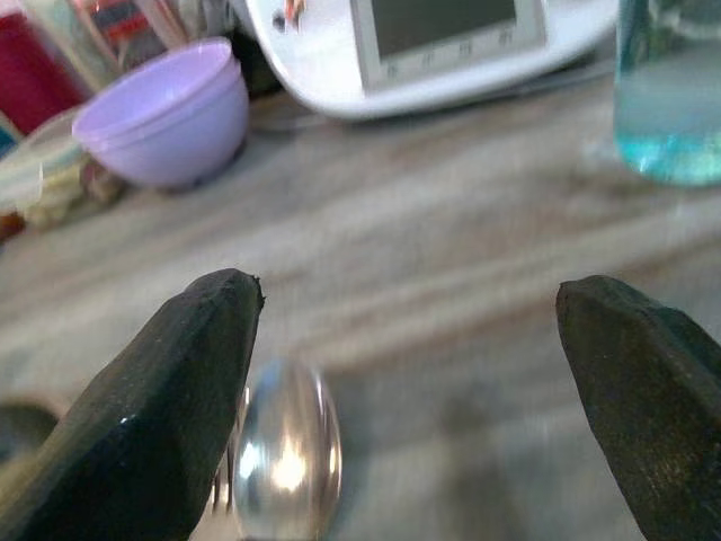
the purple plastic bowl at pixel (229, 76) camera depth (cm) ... 35
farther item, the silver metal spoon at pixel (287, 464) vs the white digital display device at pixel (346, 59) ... white digital display device
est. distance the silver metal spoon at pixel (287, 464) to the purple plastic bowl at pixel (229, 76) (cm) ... 30
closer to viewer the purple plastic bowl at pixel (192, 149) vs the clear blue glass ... clear blue glass
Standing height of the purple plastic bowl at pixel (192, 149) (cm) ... 6
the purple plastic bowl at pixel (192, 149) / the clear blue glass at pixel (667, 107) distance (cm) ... 30
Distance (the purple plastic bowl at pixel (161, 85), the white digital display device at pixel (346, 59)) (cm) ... 20
